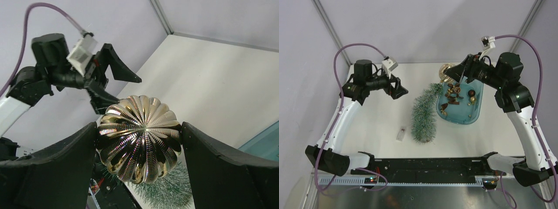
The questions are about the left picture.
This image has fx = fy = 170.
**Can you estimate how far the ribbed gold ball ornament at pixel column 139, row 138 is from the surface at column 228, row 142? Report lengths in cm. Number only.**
49.6

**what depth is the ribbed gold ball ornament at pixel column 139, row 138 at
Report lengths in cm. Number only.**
12.5

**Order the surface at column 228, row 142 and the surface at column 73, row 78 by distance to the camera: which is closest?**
surface at column 73, row 78

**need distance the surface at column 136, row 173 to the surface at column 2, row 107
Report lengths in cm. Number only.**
39.9

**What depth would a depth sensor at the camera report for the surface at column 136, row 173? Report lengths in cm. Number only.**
12.6

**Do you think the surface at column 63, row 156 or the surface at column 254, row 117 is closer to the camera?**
surface at column 63, row 156

